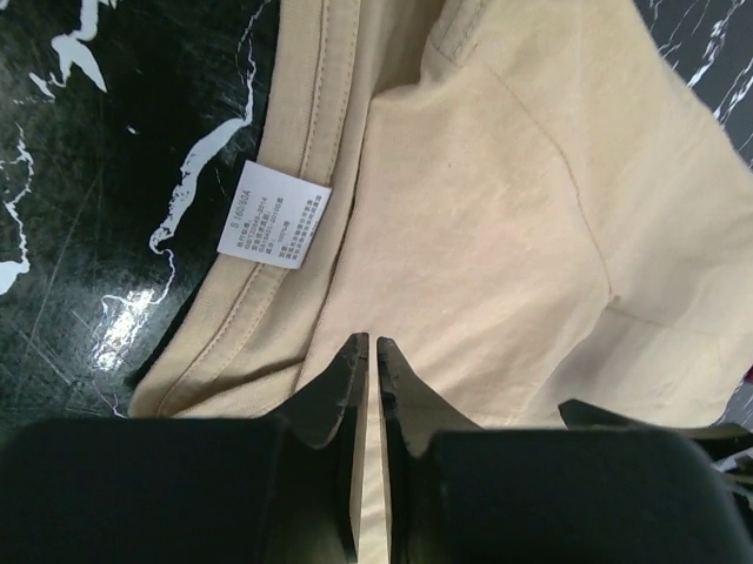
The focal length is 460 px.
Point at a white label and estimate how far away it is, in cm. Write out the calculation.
Position in the image: (278, 208)
Edges: (260, 261), (288, 177)
Size in pixels = √((288 − 260)² + (261 − 177)²) = 89 px
Real size ≈ 3.1 cm
Depth = focal length × real size ÷ size in pixels = 460 × 3.1 ÷ 89 = 16.0 cm
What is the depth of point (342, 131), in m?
0.155
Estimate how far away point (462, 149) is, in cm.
18.8
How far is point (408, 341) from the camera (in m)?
0.228
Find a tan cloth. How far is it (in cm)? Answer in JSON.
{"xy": [547, 246], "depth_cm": 24.3}
